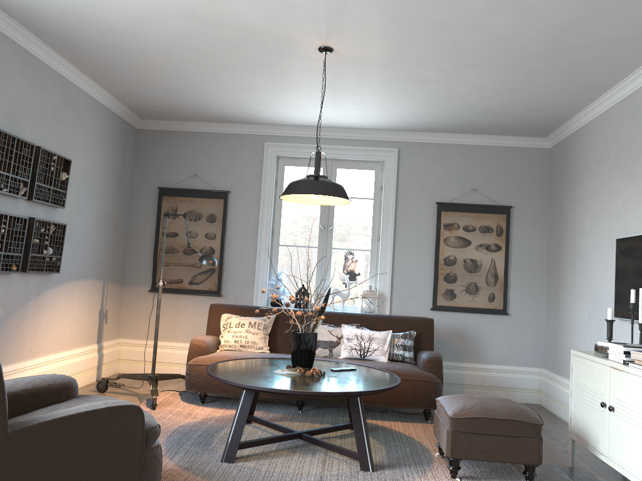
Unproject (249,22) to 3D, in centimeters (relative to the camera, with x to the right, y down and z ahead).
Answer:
(-46, -138, 357)

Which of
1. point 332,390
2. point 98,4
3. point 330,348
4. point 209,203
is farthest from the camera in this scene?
point 209,203

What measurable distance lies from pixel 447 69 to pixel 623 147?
1482 millimetres

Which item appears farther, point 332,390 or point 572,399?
point 572,399

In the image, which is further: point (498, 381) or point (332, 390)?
point (498, 381)

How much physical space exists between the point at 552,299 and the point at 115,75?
460 centimetres

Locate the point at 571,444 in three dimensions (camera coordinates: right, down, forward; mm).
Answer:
(1641, 1365, 3644)

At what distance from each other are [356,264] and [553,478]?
2982mm

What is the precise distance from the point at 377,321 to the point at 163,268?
2.37 meters

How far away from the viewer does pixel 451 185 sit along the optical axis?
589cm

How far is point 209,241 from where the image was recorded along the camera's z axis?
5947mm

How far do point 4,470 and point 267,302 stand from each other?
4.02 m

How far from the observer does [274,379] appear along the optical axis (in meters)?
3.42

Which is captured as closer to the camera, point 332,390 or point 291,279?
point 332,390

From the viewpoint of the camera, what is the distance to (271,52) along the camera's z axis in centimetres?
404

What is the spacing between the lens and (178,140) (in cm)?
610

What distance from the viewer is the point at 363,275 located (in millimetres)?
5913

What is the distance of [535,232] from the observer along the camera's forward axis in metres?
5.81

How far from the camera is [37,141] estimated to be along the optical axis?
4251 mm

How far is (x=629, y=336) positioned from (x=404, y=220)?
2.48 metres

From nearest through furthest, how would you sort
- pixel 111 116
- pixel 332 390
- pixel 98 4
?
pixel 332 390, pixel 98 4, pixel 111 116

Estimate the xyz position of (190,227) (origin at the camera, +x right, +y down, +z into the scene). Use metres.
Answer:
(-1.40, -0.10, 5.97)

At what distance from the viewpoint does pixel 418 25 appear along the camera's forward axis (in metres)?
3.48
